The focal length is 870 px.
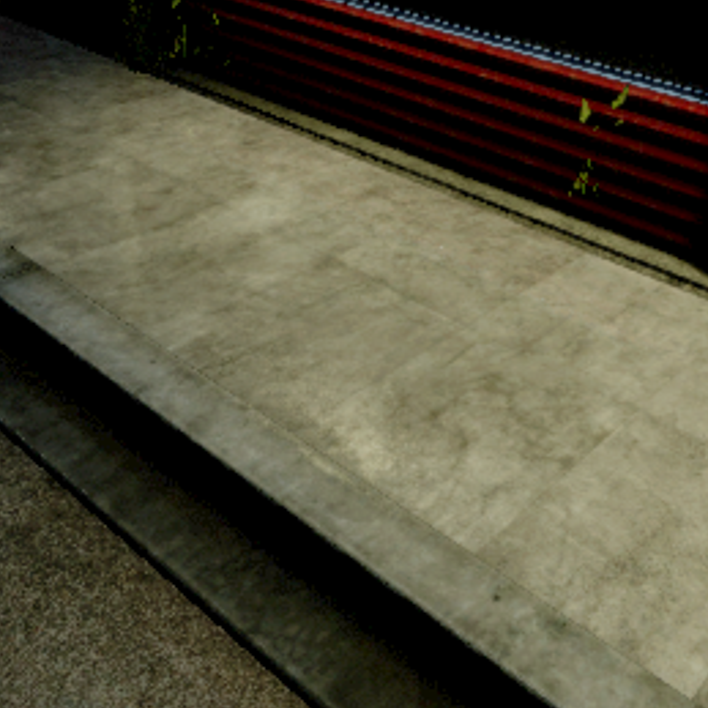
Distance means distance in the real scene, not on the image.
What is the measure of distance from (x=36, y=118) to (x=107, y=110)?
0.54 metres

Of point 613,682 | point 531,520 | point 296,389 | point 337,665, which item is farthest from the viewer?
point 296,389

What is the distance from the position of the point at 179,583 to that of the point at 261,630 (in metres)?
0.41

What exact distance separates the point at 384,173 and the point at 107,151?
6.58 ft

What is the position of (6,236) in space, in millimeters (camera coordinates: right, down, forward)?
(-2035, -699, 5299)

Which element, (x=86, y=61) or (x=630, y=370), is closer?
(x=630, y=370)

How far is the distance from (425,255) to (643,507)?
7.41ft

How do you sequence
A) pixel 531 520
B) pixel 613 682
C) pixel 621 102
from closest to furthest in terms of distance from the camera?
pixel 613 682 → pixel 531 520 → pixel 621 102

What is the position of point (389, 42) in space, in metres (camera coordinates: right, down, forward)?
(0.29, -2.36, 6.57)

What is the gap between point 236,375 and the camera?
4.20 m

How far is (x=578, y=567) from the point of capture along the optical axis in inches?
128

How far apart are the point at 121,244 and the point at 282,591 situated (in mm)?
2671

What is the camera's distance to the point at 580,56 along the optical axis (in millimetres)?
5607

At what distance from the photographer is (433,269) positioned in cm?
513

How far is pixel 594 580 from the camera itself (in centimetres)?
320

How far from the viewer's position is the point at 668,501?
11.7 feet

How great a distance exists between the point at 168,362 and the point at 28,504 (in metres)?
0.88

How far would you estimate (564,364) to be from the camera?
435 cm

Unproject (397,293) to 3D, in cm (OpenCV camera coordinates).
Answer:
(26, -34, 488)

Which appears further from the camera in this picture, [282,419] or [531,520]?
[282,419]

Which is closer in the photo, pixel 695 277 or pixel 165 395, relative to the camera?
pixel 165 395

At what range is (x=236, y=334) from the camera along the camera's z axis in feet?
14.8

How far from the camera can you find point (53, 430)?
415 cm
